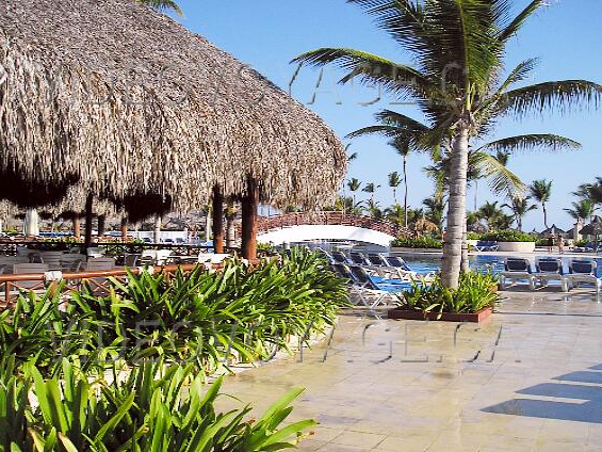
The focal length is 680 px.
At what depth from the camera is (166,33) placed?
11.4 metres

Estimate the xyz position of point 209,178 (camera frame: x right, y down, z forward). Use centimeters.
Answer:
(-123, -63, 909)

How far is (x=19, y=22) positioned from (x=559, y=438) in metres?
6.87

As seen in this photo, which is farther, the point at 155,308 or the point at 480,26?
the point at 480,26

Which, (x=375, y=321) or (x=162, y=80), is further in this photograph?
(x=375, y=321)

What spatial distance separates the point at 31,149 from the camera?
23.5ft

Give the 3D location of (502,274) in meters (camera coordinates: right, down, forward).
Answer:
(4.96, 1.20, 16.83)

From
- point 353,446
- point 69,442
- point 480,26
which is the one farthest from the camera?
point 480,26

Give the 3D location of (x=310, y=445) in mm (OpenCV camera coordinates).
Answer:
(65, 1489, 4626)

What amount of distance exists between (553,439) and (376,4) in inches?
326

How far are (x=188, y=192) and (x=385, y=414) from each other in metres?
4.51

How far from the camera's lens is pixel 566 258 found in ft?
105

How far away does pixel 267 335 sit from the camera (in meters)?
7.82

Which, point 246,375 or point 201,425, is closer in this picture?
point 201,425

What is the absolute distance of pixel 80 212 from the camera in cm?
2449

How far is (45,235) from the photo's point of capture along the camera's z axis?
40883mm

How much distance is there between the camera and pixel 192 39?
39.1 ft

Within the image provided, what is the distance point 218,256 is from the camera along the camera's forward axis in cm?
1123

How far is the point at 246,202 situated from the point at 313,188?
116 centimetres

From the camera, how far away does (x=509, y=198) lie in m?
15.1

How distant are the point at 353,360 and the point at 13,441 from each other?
16.2ft

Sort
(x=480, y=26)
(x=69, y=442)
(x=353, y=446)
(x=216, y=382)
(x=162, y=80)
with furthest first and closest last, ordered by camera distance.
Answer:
(x=480, y=26), (x=162, y=80), (x=353, y=446), (x=216, y=382), (x=69, y=442)

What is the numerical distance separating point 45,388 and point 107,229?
54729mm
